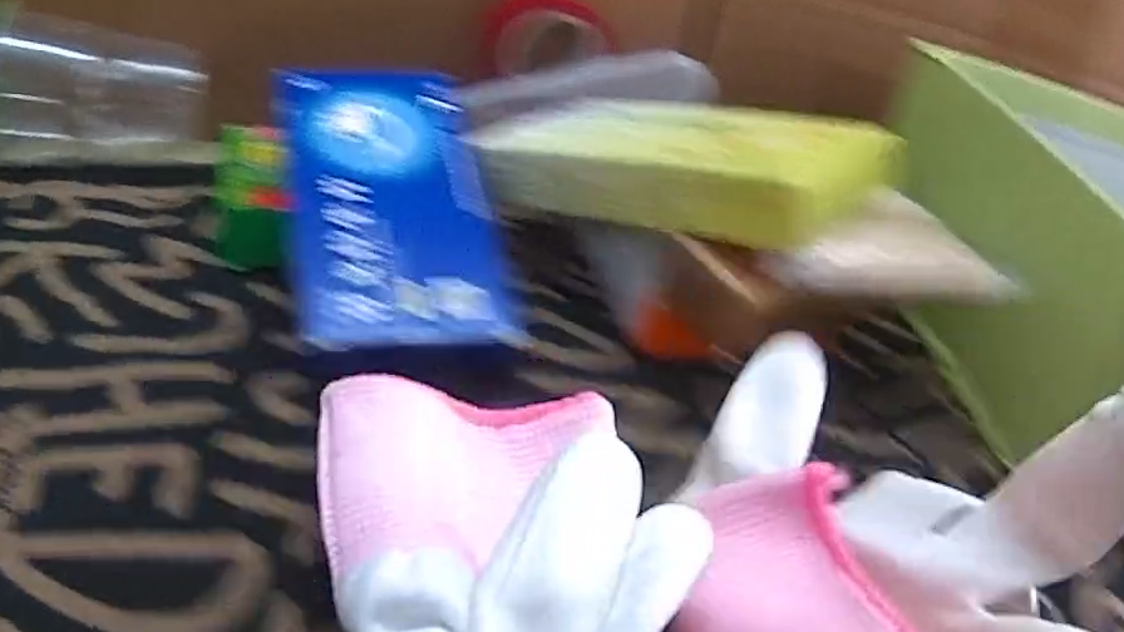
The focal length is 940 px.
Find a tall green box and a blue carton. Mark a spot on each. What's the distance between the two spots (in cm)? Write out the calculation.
Tall green box: at (1061, 207), depth: about 24.4 cm
Blue carton: at (399, 258), depth: about 24.2 cm
Offset across the image: about 19.8 cm
Depth offset = 24.4 - 24.2 = 0.2 cm
Total distance = sqrt(offset across the image^2 + depth offset^2) = sqrt(19.8^2 + 0.2^2) = 19.8 cm
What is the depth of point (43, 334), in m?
0.23
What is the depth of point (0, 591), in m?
0.17
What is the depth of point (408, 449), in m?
0.17
